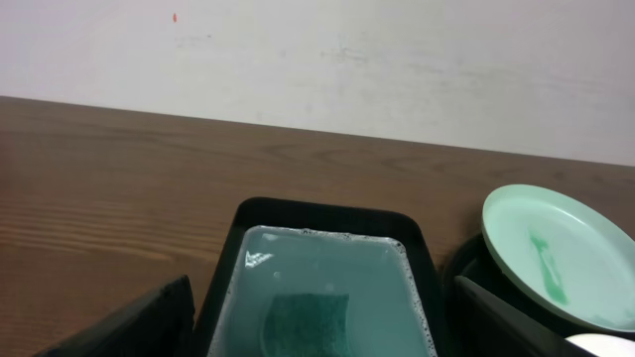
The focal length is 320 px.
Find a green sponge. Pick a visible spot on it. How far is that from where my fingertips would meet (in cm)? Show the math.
Where the fingertips would meet: at (316, 292), depth ≈ 9.5 cm
Green sponge: at (305, 320), depth ≈ 26.5 cm
Forward = object depth − fingertip depth = 26.5 − 9.5 = 17.0 cm
Right of the fingertips ≈ -1.1 cm
Down from the fingertips ≈ 8.3 cm
Distance = √(forward² + right² + down²) = √(17.0² + (-1.1)² + 8.3²) = 18.9 cm
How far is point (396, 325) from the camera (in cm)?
27.2
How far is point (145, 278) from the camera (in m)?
0.286
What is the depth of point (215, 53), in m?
0.543
